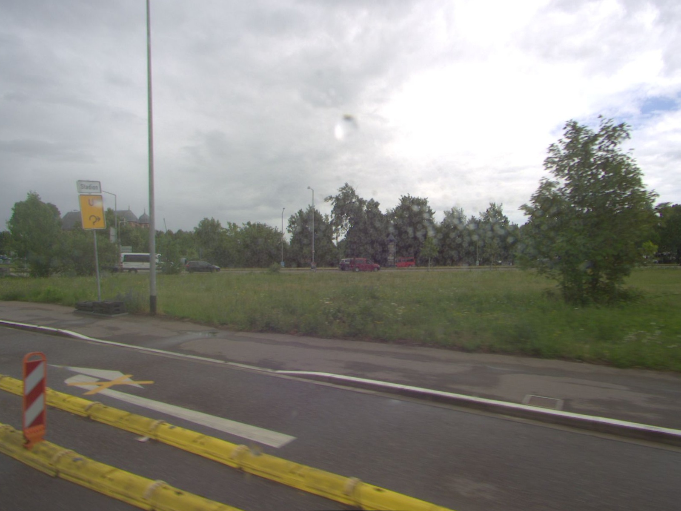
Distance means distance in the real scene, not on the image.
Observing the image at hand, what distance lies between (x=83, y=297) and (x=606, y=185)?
15.9m

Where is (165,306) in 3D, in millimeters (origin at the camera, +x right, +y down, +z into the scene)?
(-4868, 1366, 11849)

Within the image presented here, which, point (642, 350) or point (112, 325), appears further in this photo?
point (112, 325)

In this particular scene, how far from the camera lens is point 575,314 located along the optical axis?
9.77 metres

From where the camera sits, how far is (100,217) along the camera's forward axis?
11.8 m

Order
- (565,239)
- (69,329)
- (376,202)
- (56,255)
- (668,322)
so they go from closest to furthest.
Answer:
1. (668,322)
2. (69,329)
3. (565,239)
4. (56,255)
5. (376,202)

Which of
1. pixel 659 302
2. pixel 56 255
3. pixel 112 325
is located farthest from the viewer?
pixel 56 255

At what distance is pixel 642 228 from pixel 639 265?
44.3 inches

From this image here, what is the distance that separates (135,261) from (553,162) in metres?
43.3

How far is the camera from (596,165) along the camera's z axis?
11.7 m

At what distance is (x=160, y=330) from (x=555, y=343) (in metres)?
7.82

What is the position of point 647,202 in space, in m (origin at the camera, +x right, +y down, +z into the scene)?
(8.02, -1.33, 10.66)

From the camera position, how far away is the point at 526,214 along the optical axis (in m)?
13.3

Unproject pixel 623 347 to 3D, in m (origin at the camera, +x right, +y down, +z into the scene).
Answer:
(4.20, 1.31, 6.02)

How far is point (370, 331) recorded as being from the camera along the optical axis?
7885mm

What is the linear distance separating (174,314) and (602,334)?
31.3ft

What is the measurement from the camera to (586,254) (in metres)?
11.9

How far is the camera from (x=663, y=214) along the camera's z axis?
1198 centimetres

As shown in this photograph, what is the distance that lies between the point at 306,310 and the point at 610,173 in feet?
30.4

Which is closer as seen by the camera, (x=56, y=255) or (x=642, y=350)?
(x=642, y=350)

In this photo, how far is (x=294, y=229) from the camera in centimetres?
7564

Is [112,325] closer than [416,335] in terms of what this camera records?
No

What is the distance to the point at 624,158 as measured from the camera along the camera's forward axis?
11.7 m
